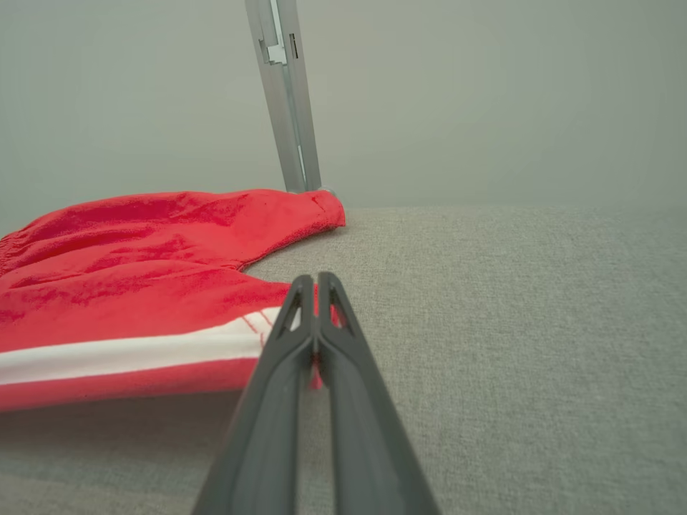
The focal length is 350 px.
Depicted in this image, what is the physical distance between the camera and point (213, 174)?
69.8 centimetres

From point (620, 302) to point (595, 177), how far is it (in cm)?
46.7

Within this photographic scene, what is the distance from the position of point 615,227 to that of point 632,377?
15.3 cm

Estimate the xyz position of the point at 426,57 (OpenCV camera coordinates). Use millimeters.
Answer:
(122, -296, 535)

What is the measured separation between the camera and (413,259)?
0.273m

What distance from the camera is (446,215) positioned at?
339mm

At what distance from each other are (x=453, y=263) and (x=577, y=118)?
0.445m

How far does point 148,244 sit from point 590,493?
0.318m

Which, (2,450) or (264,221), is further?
(264,221)

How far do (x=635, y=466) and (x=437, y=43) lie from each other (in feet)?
1.777

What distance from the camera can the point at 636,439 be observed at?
0.161 metres

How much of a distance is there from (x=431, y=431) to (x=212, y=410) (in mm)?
109

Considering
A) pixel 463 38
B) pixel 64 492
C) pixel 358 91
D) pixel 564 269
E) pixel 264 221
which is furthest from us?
pixel 358 91

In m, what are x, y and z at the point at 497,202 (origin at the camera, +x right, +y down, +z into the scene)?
(0.266, -0.095, 0.646)

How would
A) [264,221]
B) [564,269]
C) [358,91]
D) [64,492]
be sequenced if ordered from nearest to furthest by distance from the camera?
[64,492] → [564,269] → [264,221] → [358,91]

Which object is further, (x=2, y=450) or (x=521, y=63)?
(x=521, y=63)

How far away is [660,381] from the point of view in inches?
7.18

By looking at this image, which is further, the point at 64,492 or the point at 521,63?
the point at 521,63

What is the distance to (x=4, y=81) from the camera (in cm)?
63.3

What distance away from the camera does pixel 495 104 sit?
559 mm

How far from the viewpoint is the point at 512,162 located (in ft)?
1.985

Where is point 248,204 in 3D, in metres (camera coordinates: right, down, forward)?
(-0.092, -0.051, 0.336)

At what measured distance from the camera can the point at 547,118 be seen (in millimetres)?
559
